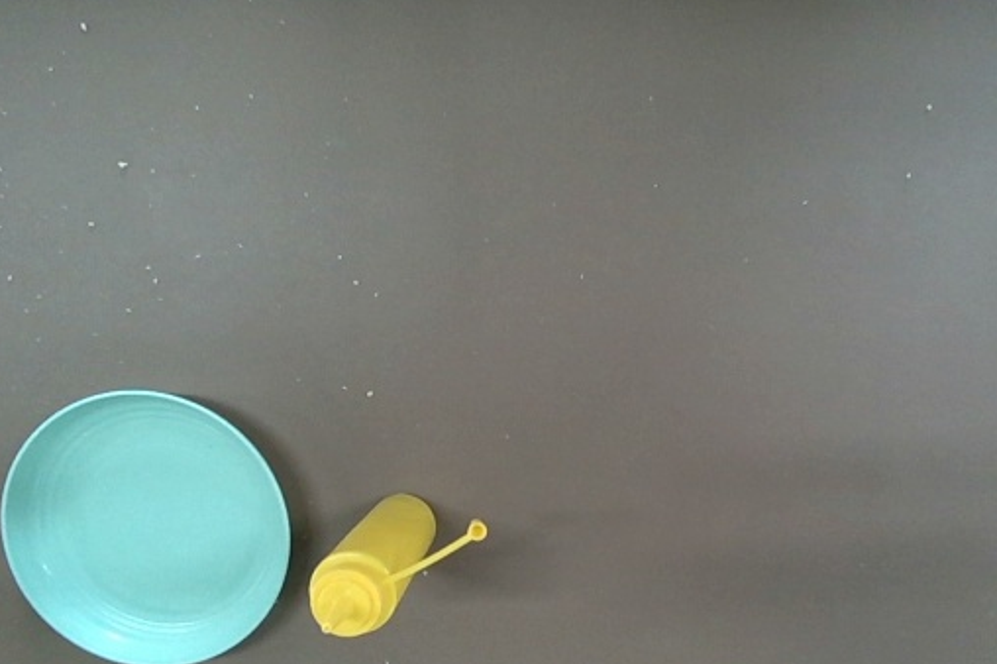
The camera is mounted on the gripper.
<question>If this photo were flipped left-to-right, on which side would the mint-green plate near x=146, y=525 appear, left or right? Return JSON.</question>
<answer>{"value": "right"}</answer>
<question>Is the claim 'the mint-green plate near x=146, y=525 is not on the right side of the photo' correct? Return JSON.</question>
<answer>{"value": "yes"}</answer>
